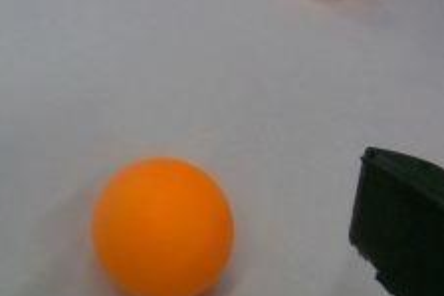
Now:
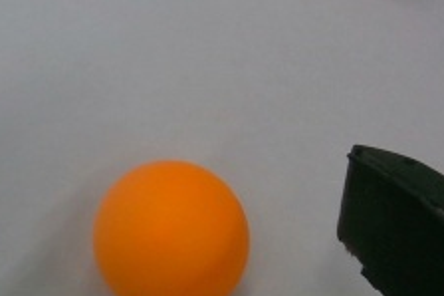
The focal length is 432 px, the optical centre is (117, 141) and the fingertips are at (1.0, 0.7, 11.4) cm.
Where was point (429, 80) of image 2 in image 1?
[402, 95]
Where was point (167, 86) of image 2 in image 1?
[158, 98]
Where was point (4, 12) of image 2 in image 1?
[3, 31]
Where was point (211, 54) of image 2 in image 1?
[199, 71]
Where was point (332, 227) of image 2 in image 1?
[337, 230]
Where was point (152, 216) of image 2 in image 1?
[145, 205]
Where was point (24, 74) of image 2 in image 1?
[23, 86]
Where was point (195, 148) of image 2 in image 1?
[185, 154]
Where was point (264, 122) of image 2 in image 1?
[250, 130]
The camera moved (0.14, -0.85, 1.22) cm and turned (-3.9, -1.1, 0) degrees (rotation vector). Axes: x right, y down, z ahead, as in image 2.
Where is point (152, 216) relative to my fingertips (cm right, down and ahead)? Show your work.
In image 1: (145, 205)
Lens distortion: small
Without the rotation = (145, 205) rotated by (3.9, 1.1, 0) degrees = (153, 175)
Parallax in y = 175 − 216 = -41 px
Pixels from centre = 175 − 141 = 34 px
Depth = (focal length × move down − pixels from centre × move ahead) / parallax = (432 × (-0.85) − 34 × 1.22) / (-41) = (-367.2 − 41.48) / (-41) = -408.68 / (-41) = 10.0 cm
Right of the camera = (x − centre x) × depth / focal length = (152 − 117) × 10.0 / 432 = 0.8 cm
Down from the camera = (y − centre y) × depth / focal length = (216 − 141) × 10.0 / 432 = 1.7 cm
From the fingertips = (right, down, depth) − fingertips = (0.8, 1.7, 10.0) − (1.0, 0.7, 11.4) = (-0.2, 1.0, -1.4) cm
Between the fingers? yes
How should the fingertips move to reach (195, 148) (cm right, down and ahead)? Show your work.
In image 1: (185, 154)
Lens distortion: small
Without the rotation = (185, 154) rotated by (3.9, 1.1, 0) degrees = (194, 125)
Parallax in y = 125 − 148 = -23 px
Pixels from centre = 125 − 141 = -16 px
Depth = (focal length × move down − pixels from centre × move ahead) / parallax = (432 × (-0.85) − (-16) × 1.22) / (-23) = (-367.2 − (-19.52)) / (-23) = -347.68 / (-23) = 15.1 cm
Right of the camera = (x − centre x) × depth / focal length = (195 − 117) × 15.1 / 432 = 2.7 cm
Down from the camera = (y − centre y) × depth / focal length = (148 − 141) × 15.1 / 432 = 0.2 cm
From the fingertips = (right, down, depth) − fingertips = (2.7, 0.2, 15.1) − (1.0, 0.7, 11.4) = (1.7, -0.5, 3.7) cm
Between the fingers? no
